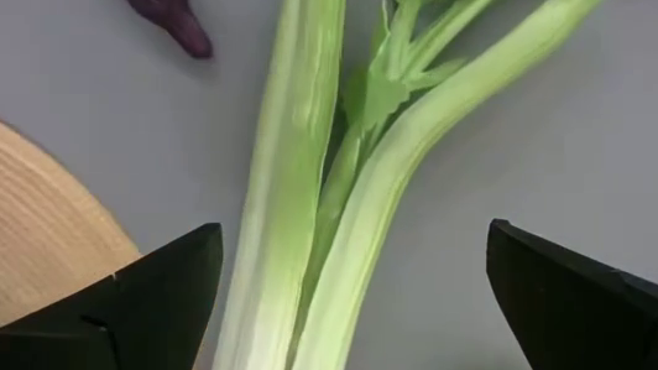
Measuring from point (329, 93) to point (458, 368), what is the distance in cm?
15.2

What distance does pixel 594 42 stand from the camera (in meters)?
0.168

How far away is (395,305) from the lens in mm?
198

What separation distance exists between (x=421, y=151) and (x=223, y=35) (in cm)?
9.8

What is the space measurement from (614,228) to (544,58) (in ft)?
0.282

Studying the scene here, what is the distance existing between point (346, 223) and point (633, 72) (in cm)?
13.9

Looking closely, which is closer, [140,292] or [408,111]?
[140,292]

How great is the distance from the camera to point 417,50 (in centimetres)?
16.6

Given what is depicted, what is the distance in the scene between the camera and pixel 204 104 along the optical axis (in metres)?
0.177

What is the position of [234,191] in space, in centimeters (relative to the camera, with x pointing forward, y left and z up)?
(18.7, 4.4, -0.3)

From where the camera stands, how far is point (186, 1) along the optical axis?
0.155 metres

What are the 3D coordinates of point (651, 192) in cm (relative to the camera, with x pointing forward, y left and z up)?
(18.3, -14.6, -0.3)

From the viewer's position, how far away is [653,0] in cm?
16.4

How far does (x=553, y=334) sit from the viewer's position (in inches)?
3.19

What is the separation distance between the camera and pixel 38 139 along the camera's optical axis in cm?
18.2

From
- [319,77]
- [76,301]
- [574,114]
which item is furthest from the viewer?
[574,114]

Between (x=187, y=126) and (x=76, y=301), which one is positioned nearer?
(x=76, y=301)

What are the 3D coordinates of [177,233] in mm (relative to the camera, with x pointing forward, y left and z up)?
(193, 73, -23)

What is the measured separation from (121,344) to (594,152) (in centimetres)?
19.5

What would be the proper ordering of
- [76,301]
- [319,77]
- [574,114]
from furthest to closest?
[574,114] → [319,77] → [76,301]

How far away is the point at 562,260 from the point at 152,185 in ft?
0.551

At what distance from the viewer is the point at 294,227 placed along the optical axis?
0.162m
